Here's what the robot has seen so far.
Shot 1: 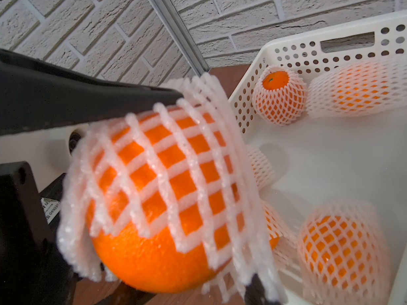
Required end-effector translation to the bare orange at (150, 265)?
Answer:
Go 0.5 inches to the left, 1.2 inches up and 0.5 inches back.
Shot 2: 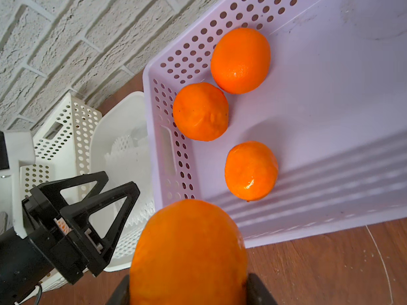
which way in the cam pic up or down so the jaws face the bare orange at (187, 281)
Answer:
It's up.
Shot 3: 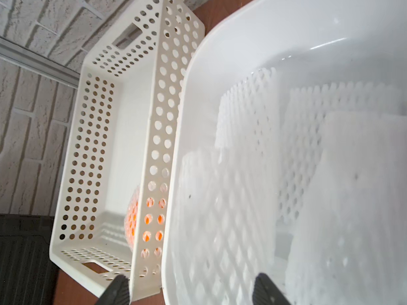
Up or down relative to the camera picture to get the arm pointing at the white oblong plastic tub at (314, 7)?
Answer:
Direction: up.
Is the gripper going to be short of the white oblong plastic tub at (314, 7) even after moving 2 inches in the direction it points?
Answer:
Yep
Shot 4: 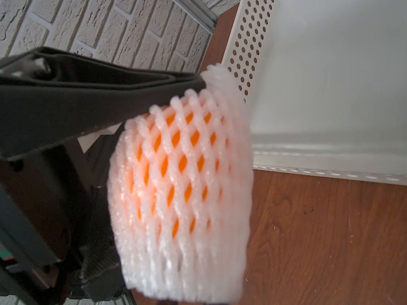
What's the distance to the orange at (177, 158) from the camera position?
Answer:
Depth: 3.0 inches.
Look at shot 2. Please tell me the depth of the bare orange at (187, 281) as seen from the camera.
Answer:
Its depth is about 3.0 inches.
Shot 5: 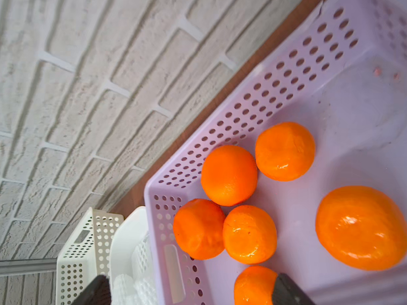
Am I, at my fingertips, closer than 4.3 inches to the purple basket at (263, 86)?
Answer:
Nope
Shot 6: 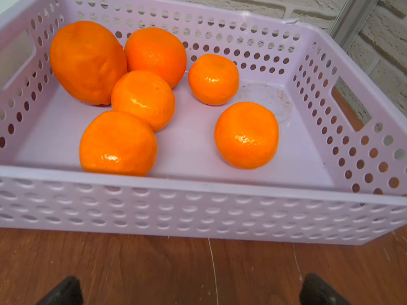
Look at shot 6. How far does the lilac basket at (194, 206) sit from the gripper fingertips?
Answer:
Approximately 1.5 inches.
